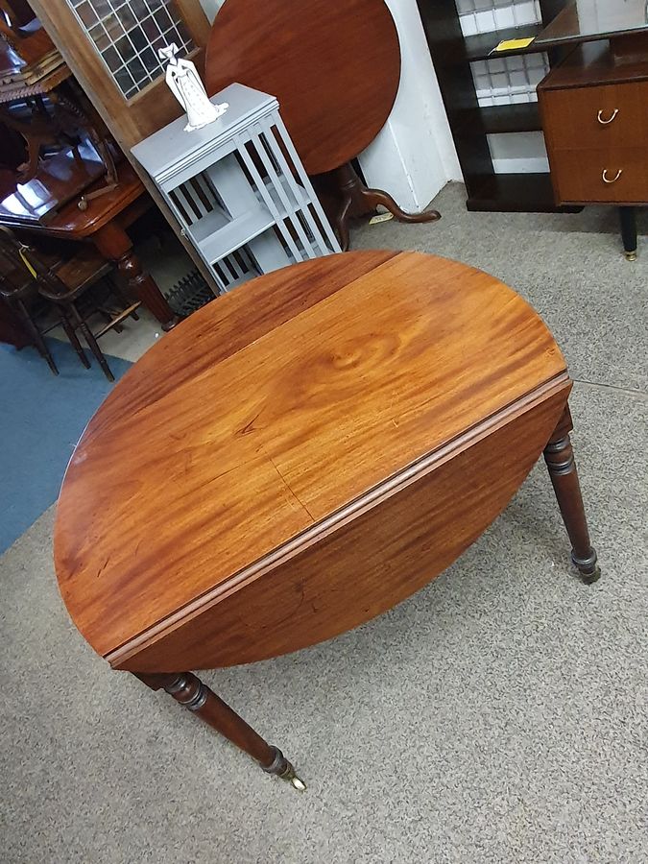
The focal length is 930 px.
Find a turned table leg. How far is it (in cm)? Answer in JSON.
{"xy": [571, 498], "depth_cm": 228.5}
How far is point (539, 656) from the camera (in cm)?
240.8
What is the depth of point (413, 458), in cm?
206.3
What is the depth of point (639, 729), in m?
2.222
